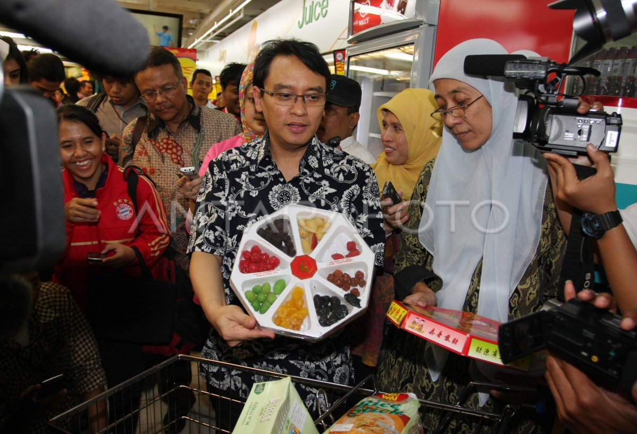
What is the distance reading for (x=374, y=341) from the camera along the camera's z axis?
2.43m

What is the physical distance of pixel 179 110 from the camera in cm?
282

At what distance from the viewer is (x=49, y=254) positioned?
376 mm

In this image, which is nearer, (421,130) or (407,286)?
(407,286)

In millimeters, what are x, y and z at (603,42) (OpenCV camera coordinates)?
(558, -342, 936)

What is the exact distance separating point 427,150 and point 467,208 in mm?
877

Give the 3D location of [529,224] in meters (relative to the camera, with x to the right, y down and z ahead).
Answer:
(0.68, 0.02, 1.55)

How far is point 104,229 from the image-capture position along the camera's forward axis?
2293 mm

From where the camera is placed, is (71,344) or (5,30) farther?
(71,344)

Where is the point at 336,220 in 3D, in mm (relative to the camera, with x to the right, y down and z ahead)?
(54, 11, 1405)

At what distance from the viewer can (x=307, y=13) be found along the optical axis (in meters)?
7.36

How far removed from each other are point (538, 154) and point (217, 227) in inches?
43.1

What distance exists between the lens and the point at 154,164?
279 centimetres

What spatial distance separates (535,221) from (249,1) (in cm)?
926

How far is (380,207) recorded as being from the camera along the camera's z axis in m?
1.61

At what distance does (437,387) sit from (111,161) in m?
1.85

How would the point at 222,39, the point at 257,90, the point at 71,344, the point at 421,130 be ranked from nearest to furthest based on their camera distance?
the point at 257,90
the point at 71,344
the point at 421,130
the point at 222,39

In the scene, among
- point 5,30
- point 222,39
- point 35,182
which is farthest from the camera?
point 222,39

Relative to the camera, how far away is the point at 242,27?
12.2m

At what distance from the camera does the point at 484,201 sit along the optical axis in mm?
1669

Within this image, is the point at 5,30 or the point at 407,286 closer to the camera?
the point at 5,30

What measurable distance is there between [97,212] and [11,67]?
807mm

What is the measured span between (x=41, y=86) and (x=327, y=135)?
2.24 m
